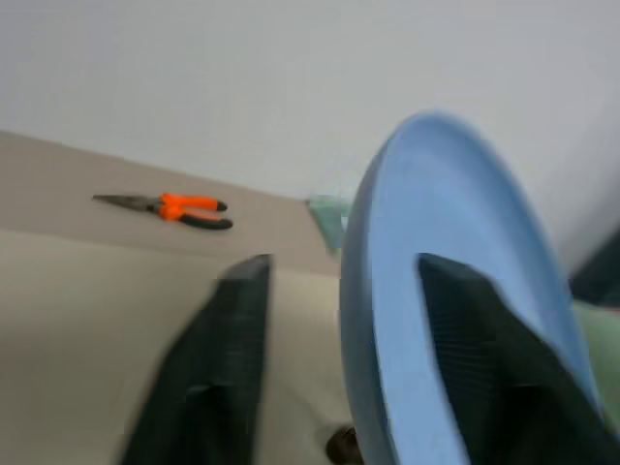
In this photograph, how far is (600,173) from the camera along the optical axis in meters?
0.878

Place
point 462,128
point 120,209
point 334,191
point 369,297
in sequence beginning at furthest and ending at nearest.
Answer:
point 334,191
point 120,209
point 462,128
point 369,297

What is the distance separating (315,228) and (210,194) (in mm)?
168

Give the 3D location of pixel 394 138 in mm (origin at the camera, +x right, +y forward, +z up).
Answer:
(32, 146, 37)

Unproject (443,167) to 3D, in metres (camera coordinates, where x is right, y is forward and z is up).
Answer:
(0.070, 0.202, 0.036)

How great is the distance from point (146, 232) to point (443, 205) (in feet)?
1.094

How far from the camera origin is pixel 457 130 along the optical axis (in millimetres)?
198

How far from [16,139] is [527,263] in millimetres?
555

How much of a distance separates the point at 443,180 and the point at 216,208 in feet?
1.175

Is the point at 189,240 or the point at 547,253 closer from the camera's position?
the point at 547,253

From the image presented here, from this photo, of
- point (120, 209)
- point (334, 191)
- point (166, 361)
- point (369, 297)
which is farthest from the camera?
point (334, 191)

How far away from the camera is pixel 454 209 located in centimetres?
21.2

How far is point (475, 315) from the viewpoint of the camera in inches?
2.84

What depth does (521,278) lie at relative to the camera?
233 millimetres

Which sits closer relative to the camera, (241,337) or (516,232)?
(241,337)

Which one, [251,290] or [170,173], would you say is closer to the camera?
[251,290]

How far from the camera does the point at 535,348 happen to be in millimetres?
66

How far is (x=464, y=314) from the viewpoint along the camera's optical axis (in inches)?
2.99

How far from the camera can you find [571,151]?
32.34 inches

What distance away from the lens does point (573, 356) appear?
223 mm

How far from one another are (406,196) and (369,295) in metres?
0.087

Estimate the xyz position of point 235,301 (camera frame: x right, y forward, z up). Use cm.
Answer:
(-1.4, 7.4, -1.3)

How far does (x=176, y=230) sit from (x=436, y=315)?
16.01 inches
